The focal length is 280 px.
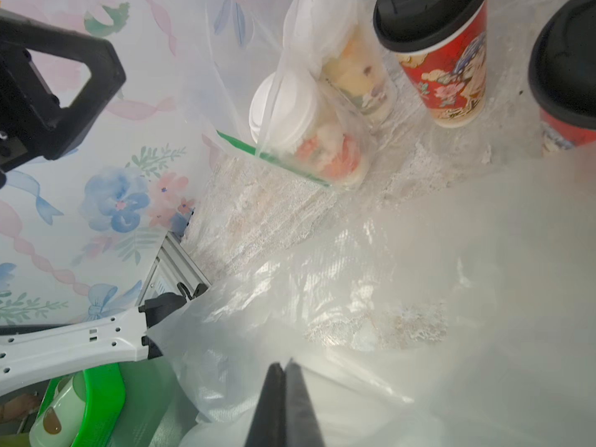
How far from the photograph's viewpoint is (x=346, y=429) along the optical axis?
33.9cm

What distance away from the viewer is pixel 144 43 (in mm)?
538

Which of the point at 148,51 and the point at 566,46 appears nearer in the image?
the point at 566,46

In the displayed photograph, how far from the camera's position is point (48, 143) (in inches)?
5.63

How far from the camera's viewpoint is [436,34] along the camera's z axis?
0.718 ft

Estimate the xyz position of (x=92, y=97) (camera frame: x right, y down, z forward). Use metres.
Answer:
(-0.094, -0.054, 0.124)

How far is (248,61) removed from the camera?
0.310m

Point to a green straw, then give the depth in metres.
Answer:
(280, 163), 0.320 metres

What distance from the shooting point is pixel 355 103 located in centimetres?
37.9

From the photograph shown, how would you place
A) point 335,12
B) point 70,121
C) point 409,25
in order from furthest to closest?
point 335,12 > point 409,25 > point 70,121

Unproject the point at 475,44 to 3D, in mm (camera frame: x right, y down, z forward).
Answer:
(156, -147, 249)

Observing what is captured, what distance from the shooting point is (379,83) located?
371 mm

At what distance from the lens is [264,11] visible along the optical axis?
30.4cm

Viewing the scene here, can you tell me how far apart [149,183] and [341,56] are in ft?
1.734

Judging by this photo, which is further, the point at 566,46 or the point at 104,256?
the point at 104,256

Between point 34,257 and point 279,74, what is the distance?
61.1 centimetres

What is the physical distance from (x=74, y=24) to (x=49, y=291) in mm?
503

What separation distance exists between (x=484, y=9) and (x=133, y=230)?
0.722m
